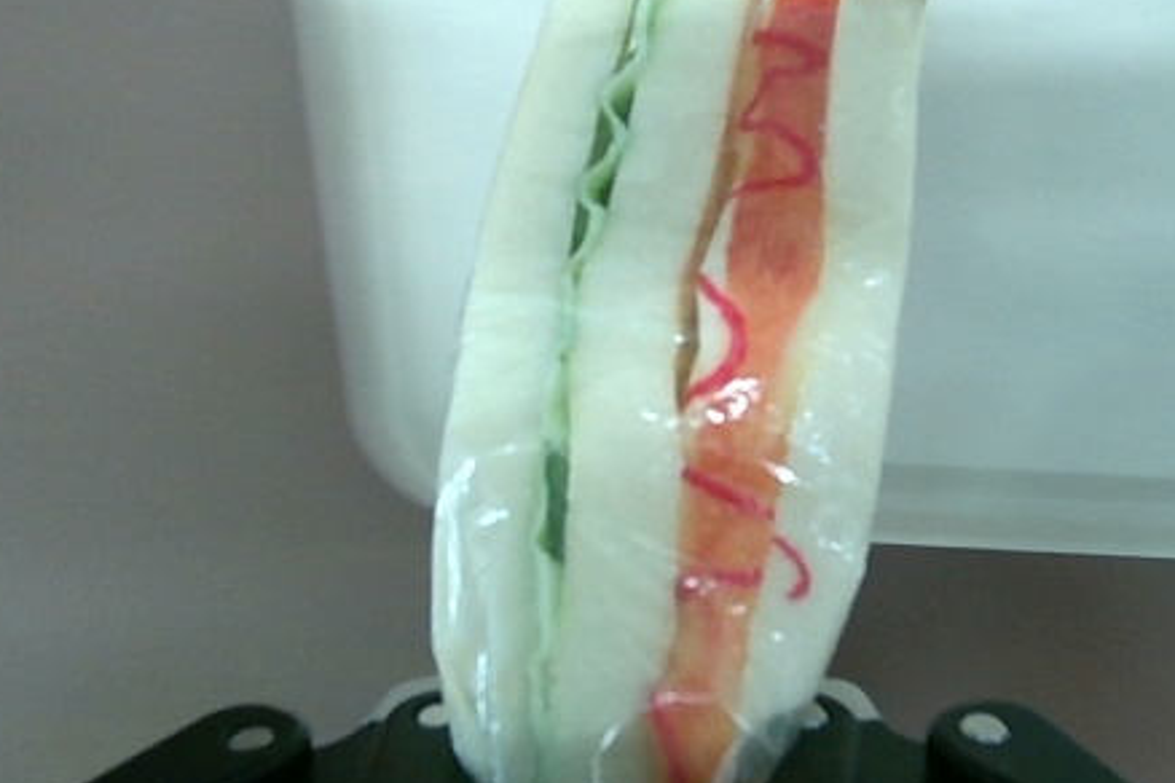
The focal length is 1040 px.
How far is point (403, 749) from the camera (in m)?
0.111
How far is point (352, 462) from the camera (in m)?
0.298
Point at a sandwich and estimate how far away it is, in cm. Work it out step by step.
Pixel: (672, 398)
Endpoints: (455, 391), (881, 444)
Size in pixels = √((881 − 455)² + (444 − 391)²) = 429 px
True size ≈ 4.3 cm
Depth = focal length × true size ÷ size in pixels = 1040 × 4.3 ÷ 429 = 10.4 cm
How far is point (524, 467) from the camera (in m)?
0.102
